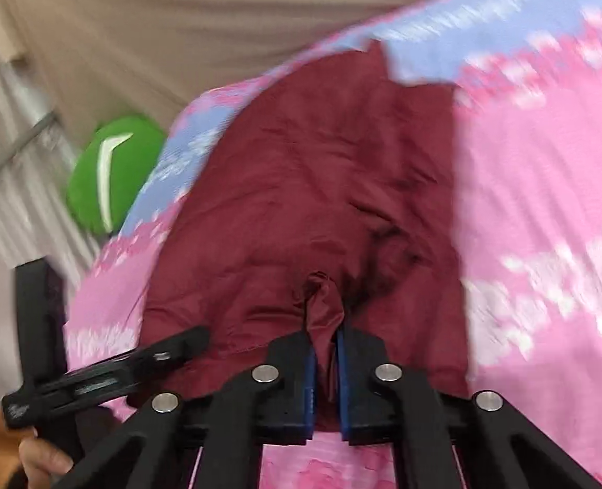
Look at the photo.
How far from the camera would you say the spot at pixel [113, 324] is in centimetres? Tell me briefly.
Close to 48.9 cm.
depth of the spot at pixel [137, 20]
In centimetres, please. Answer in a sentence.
It's 53.2 cm away.
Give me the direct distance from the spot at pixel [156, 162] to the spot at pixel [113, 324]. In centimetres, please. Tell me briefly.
Somewhere around 51.8 cm.
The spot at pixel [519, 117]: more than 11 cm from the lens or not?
yes
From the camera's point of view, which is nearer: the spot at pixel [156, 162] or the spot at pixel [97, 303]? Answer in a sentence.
That would be the spot at pixel [97, 303].
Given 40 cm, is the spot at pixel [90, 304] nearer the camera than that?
no
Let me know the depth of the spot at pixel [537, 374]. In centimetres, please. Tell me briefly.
11.2 cm, roughly.
